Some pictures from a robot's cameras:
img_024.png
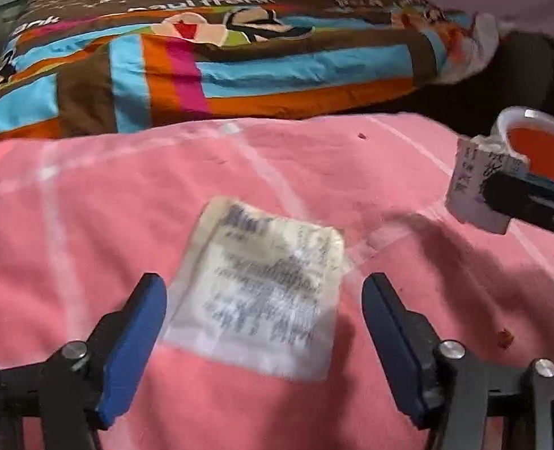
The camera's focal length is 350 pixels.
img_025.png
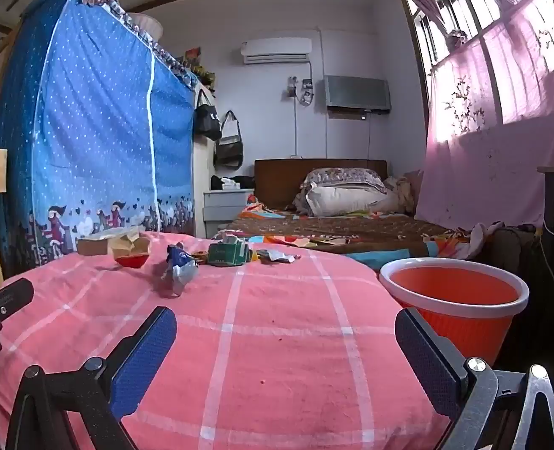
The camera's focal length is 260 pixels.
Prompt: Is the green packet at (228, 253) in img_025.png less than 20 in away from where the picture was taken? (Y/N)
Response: Y

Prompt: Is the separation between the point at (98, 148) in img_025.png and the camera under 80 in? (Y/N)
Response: Y

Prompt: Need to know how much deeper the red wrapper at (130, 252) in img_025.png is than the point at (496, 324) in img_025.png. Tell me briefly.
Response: Approximately 4.4 in.

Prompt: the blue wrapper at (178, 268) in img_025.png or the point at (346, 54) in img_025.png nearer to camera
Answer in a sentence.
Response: The blue wrapper at (178, 268) in img_025.png is closer to the camera.

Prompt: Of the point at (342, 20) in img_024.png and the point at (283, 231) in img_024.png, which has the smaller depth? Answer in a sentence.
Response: The point at (283, 231) in img_024.png is closer to the camera.

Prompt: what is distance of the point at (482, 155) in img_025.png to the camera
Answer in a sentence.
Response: The depth is 43.1 in.

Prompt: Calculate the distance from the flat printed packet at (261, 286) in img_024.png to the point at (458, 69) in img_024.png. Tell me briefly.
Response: Looks like 27.5 in.

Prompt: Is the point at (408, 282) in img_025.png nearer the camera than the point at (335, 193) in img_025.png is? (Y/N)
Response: Y

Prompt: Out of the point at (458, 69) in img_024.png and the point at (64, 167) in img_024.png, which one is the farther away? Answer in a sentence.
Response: It would be the point at (458, 69) in img_024.png.

